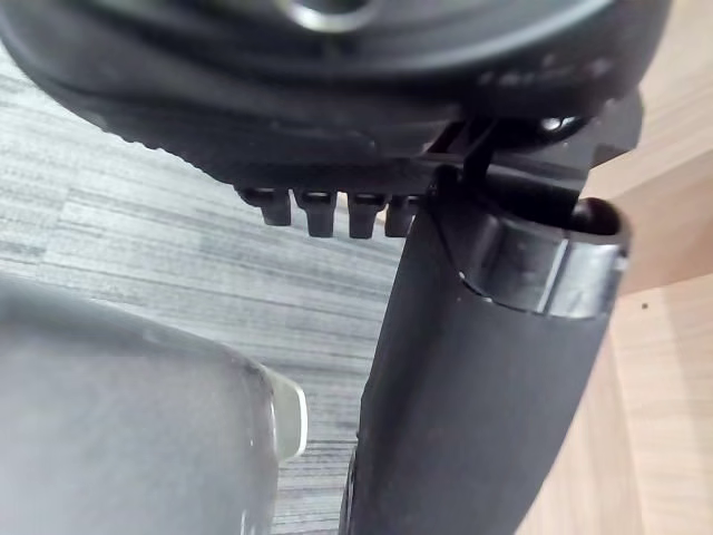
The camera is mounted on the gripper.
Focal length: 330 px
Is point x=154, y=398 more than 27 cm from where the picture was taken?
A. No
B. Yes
A. No
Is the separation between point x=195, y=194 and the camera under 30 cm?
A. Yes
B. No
B. No
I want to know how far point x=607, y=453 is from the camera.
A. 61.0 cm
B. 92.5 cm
A. 61.0 cm
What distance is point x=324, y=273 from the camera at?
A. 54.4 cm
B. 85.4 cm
A. 54.4 cm
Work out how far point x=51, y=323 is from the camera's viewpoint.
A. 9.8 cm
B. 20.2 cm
A. 9.8 cm
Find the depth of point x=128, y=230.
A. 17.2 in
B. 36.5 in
A. 17.2 in
